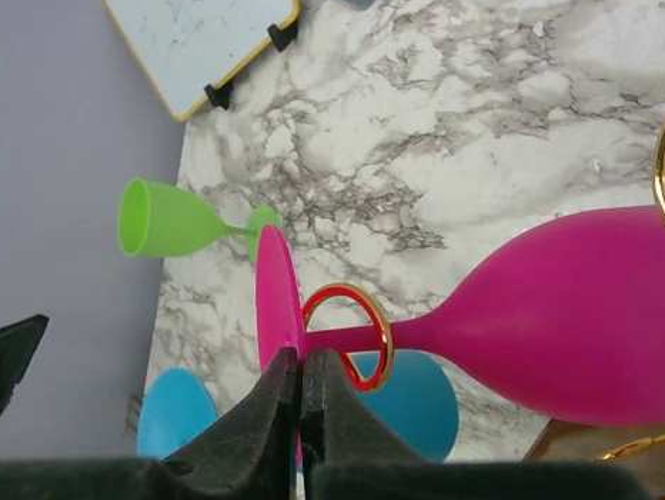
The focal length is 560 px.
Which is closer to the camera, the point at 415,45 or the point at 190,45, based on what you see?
the point at 415,45

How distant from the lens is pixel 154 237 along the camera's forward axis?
575 millimetres

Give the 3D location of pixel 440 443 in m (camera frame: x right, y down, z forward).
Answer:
(0.061, 0.110, 0.312)

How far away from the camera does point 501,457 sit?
0.43 metres

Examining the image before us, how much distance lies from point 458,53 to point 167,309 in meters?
0.60

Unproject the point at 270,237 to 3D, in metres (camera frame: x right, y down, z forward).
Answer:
(-0.020, -0.004, 0.180)

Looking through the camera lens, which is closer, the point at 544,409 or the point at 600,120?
the point at 544,409

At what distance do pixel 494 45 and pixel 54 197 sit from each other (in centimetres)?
65.6

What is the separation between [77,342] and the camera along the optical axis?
88.7 cm

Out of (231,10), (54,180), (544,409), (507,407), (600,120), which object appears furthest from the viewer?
(54,180)

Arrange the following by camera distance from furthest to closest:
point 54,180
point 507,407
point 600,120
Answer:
point 54,180 > point 507,407 > point 600,120

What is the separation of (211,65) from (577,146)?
0.51m

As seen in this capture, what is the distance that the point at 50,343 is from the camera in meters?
0.86

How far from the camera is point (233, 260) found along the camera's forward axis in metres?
0.75

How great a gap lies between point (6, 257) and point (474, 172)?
2.219ft

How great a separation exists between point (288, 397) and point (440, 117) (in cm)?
44.3

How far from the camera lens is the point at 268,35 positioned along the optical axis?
66.9 cm

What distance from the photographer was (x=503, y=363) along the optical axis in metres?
0.18

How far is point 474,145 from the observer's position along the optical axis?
1.577 feet

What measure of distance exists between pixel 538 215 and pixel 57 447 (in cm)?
84.4

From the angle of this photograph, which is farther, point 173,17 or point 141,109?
point 141,109

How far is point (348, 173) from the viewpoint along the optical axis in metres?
0.60

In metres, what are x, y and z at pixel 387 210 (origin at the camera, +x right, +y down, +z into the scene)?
(0.053, -0.037, 0.548)
